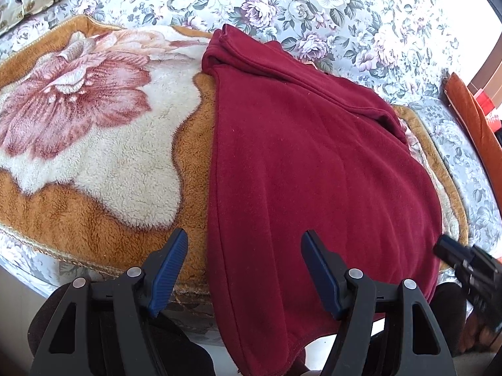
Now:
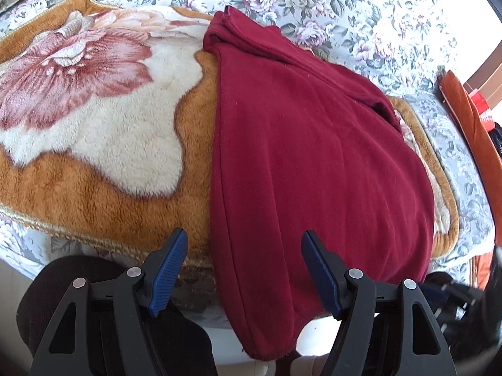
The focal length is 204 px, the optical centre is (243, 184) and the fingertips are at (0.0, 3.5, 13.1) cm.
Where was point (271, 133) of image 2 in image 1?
[269, 159]
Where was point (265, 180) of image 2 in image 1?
[261, 209]
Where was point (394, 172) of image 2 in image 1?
[400, 188]
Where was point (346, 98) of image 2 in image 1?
[348, 114]
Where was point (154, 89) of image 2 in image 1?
[152, 118]
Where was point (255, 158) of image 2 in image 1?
[252, 187]
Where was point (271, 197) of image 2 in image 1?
[267, 225]
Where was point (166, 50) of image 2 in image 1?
[165, 74]
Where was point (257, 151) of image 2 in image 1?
[254, 180]
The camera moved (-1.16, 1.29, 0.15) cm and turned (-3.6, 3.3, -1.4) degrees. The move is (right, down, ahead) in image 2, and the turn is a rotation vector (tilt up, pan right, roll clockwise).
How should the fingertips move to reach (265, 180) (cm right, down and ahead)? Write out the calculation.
Match in image 1: (261, 209)
Lens distortion: small
Without the rotation = (261, 209) rotated by (3.6, -3.3, 1.4) degrees = (249, 196)
Disparity in x = 249 - 265 = -16 px
Pixels from centre = 249 - 243 = 6 px
Depth = (focal length * move right - pixels from centre * move ahead) / disparity = (204 * (-1.16) - 6 * 0.15) / (-16) = (-236.64 - 0.9) / (-16) = -237.54 / (-16) = 14.8 cm
Right of the camera = (x - centre x) * depth / focal length = (265 - 243) * 14.8 / 204 = 1.6 cm
Down from the camera = (y - centre y) * depth / focal length = (180 - 184) * 14.8 / 204 = -0.3 cm
Offset = (right, down, depth) - fingertips = (1.6, -0.3, 14.8) - (0.0, 3.5, 13.1) = (1.6, -3.8, 1.7) cm
Between the fingers? no
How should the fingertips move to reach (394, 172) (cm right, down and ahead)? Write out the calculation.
Match in image 1: (400, 188)
Lens distortion: large, but it mostly cancels out here
Without the rotation = (400, 188) rotated by (3.6, -3.3, 1.4) degrees = (382, 179)
Disparity in x = 382 - 394 = -12 px
Pixels from centre = 382 - 243 = 139 px
Depth = (focal length * move right - pixels from centre * move ahead) / disparity = (204 * (-1.16) - 139 * 0.15) / (-12) = (-236.64 - 20.85) / (-12) = -257.49 / (-12) = 21.5 cm
Right of the camera ≈ 19.9 cm
Down from the camera ≈ -1.6 cm
Offset = (right, down, depth) - fingertips = (19.9, -1.6, 21.5) - (0.0, 3.5, 13.1) = (19.9, -5.1, 8.4) cm
Between the fingers? no
